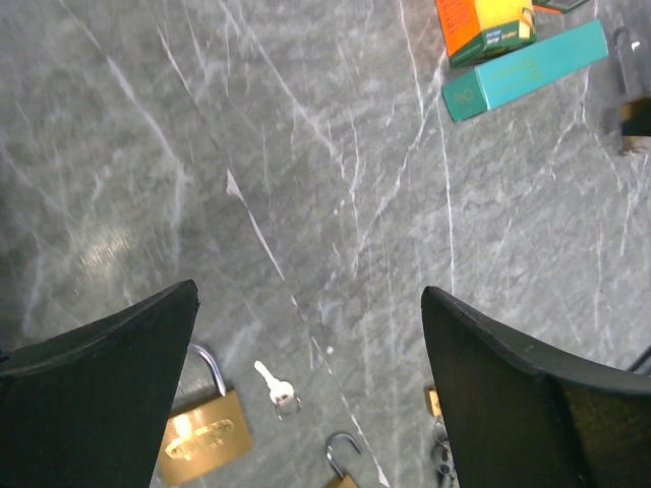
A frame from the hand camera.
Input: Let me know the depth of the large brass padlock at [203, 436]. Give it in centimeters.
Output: 29.4 centimeters
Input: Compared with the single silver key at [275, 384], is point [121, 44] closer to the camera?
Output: yes
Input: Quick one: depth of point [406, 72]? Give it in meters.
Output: 0.377 meters
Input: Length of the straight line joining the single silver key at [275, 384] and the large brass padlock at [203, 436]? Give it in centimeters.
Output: 6.7 centimeters
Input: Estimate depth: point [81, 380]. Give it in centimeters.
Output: 8.0 centimeters
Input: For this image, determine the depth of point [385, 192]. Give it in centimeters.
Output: 37.0 centimeters
